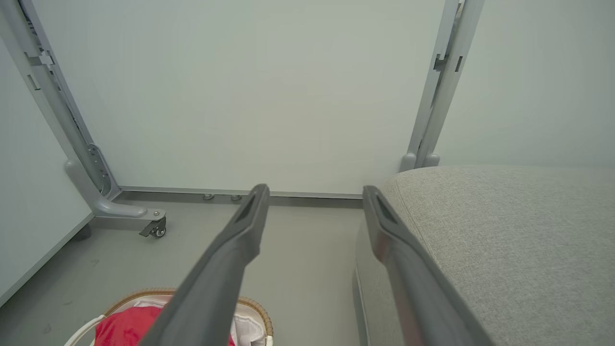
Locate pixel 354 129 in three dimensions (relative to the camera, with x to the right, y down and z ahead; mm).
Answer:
(139, -124, 678)

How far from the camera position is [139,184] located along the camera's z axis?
81.1cm

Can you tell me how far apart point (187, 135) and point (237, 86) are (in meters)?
0.227

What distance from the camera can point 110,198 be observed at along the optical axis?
79.2 centimetres

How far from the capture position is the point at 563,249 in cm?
24.5

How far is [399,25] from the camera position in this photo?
0.540m

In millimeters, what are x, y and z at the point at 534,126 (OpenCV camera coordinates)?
(651, -133, 648)

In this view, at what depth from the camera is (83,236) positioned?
714mm

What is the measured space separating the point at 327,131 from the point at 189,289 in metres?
0.647

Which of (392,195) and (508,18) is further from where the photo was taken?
(508,18)

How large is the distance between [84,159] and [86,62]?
299 millimetres

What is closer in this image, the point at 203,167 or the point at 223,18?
the point at 223,18

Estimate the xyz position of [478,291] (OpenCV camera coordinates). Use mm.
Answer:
(175, 121, 232)

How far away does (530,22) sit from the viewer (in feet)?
1.698

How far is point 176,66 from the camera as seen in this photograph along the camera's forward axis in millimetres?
599

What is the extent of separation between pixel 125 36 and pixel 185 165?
0.376 metres

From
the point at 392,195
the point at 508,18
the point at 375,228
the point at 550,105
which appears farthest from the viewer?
the point at 550,105

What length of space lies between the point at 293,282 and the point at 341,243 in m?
0.192

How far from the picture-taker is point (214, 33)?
21.91 inches

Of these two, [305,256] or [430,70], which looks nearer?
[430,70]

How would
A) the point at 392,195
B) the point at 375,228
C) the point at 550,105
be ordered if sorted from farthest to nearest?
1. the point at 550,105
2. the point at 392,195
3. the point at 375,228

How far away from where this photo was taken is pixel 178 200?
0.890 meters

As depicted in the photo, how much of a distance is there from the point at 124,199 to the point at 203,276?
106.1 cm
